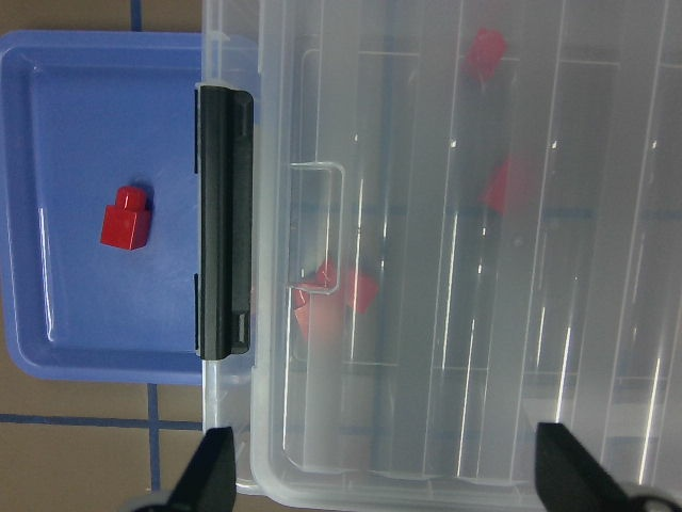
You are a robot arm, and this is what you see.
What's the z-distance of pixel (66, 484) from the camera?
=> around 0.541 meters
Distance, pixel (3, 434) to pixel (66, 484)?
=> around 0.087 meters
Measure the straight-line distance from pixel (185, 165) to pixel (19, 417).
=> around 0.330 meters
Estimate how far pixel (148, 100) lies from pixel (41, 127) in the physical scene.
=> around 0.110 meters
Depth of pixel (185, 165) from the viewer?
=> around 0.479 meters
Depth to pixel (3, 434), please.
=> around 0.533 meters
